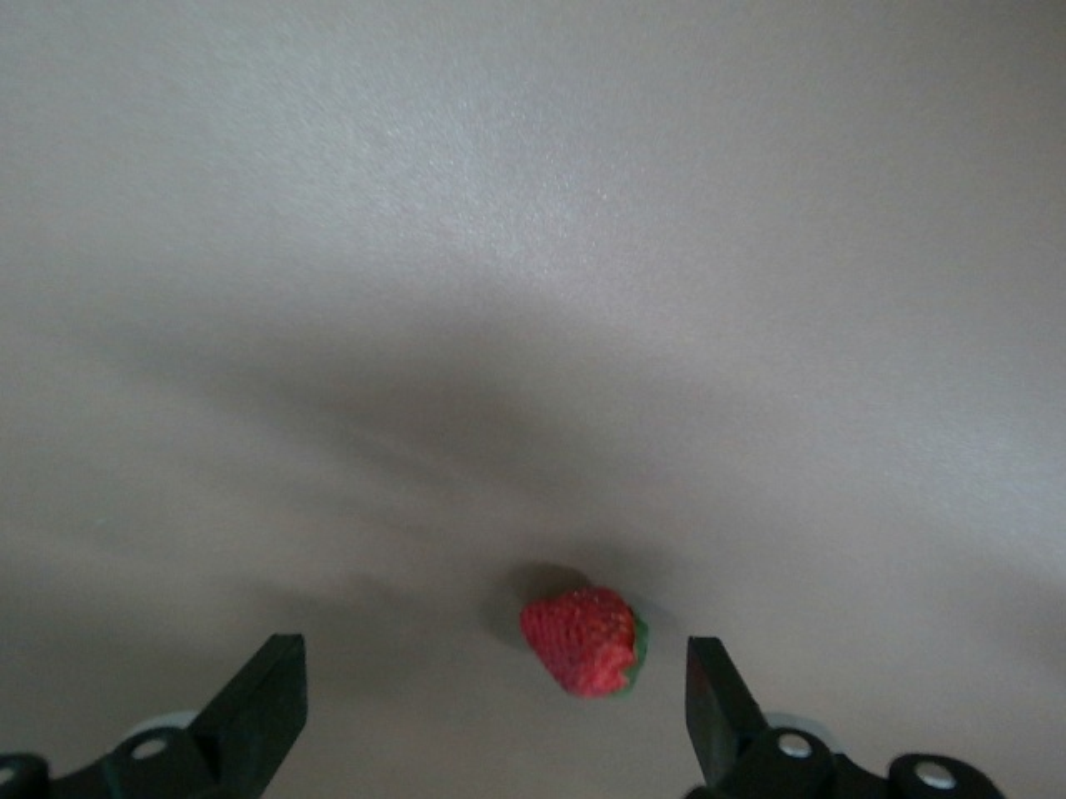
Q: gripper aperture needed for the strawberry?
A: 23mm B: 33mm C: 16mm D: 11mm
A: B: 33mm
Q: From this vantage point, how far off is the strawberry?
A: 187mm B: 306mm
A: A: 187mm
